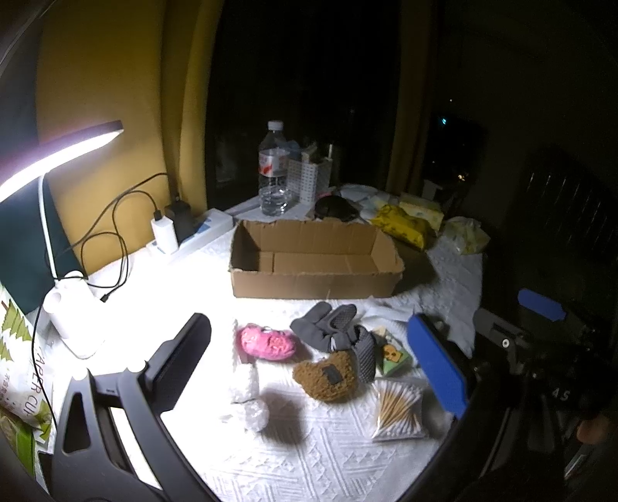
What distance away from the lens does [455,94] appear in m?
1.407

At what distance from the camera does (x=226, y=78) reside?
0.428 meters

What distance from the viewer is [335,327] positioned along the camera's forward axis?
1.016 feet

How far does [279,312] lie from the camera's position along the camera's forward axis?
34.0 cm

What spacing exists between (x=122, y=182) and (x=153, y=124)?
106 millimetres

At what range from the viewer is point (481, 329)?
12.9cm

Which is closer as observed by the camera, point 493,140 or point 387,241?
point 387,241

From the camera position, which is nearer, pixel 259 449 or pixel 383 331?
pixel 259 449

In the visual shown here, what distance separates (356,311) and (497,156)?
6.983ft

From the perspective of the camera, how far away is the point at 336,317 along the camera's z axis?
31.7 cm

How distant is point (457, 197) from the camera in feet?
5.284

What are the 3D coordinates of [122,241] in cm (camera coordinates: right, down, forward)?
(-34.5, -1.3, 34.3)

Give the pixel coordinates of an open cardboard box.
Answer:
(315,267)

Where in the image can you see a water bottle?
[273, 170]

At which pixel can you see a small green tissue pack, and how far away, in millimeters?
(392,355), 265 millimeters

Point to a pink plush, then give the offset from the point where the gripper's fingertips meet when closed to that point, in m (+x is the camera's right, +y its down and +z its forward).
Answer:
(267, 343), offset (-0.046, 0.076, 0.130)

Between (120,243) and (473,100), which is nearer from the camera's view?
(120,243)

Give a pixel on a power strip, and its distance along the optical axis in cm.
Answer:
[193, 232], 42.5 cm

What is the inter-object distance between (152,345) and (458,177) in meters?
1.822

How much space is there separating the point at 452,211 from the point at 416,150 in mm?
997

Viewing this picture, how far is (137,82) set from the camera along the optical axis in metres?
0.209

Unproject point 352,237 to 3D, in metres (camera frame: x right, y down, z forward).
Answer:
(0.085, -0.022, 0.443)

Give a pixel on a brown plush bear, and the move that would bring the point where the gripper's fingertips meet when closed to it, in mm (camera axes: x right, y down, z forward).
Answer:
(326, 375), offset (22, 106, 105)
